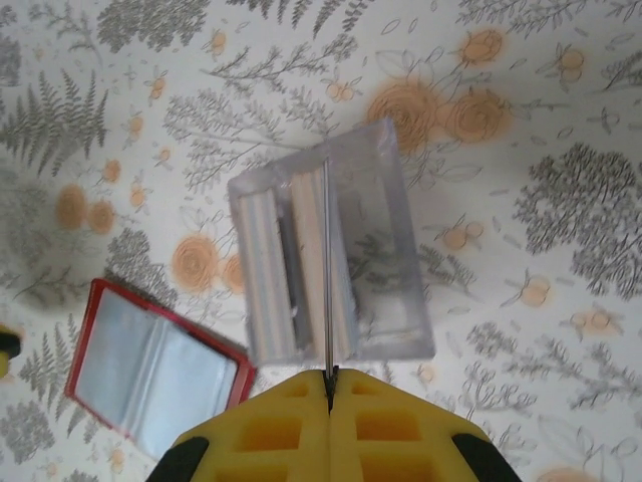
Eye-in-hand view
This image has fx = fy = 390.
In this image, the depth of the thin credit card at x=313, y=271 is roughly 7.2 inches.
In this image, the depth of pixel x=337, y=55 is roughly 9.8 inches.
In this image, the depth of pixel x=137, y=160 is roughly 12.2 inches.
